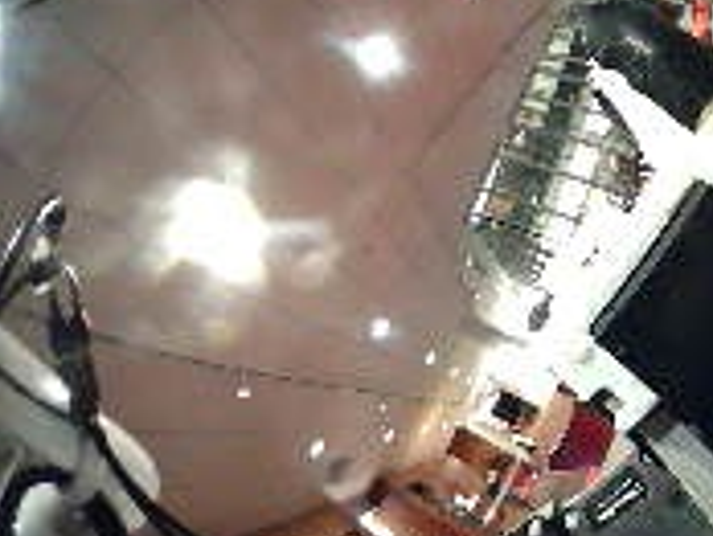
how far away is the point at (411, 161) from the camera in this shot
I need it in feet. -> 10.5 ft, roughly.
How far back from the lens is the point at (243, 218)? I need it in feet. -> The camera is 7.3 ft from the point at (243, 218).
how far apart the point at (362, 349) and the point at (379, 116)
I need it in feet. -> That's roughly 8.2 ft.
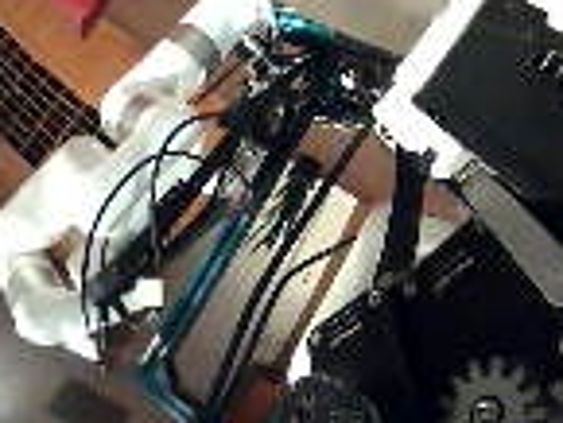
how far away is the point at (40, 265) from the camera in this shot
I need it in feet. -> 1.2 ft, roughly.
How far back from the lens is the point at (382, 5)? I need it in feet. -> The camera is 0.8 ft from the point at (382, 5).
how far apart the point at (91, 157) and the point at (40, 265)
I need it in feet. -> That's roughly 0.6 ft.
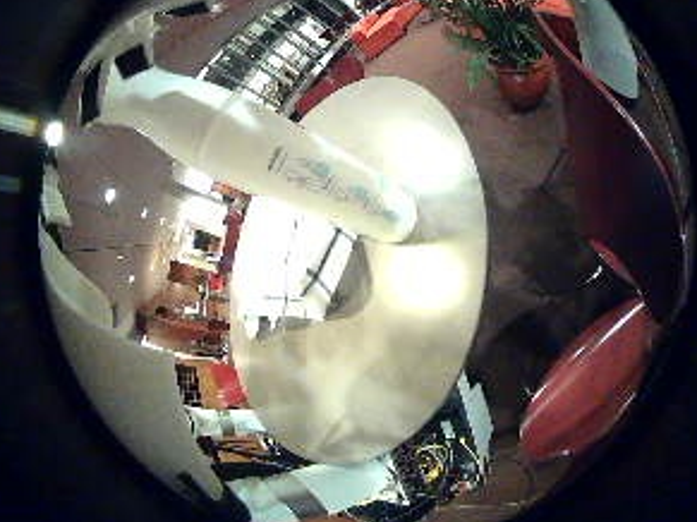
how far away is the point at (420, 87) from the camera in this shot
I need it in feet. -> 0.5 ft, roughly.
How far back from the lens is the point at (295, 159)? I need it in feet. -> The camera is 0.3 ft from the point at (295, 159).
how far apart the point at (295, 159) and the point at (377, 82)
I need it in feet. -> That's roughly 1.0 ft.
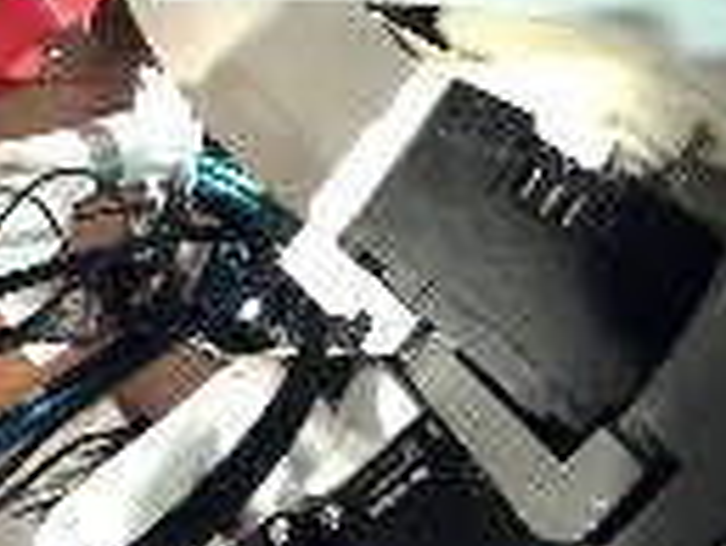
how far away is the point at (222, 81) from the camera in this shot
I need it in feet. -> 1.4 ft, roughly.
How far back from the lens is the point at (149, 19)? I need it in feet. -> The camera is 1.4 ft from the point at (149, 19).
how far apart the point at (222, 81) and the point at (149, 19)
I need it in feet. -> That's roughly 0.4 ft.
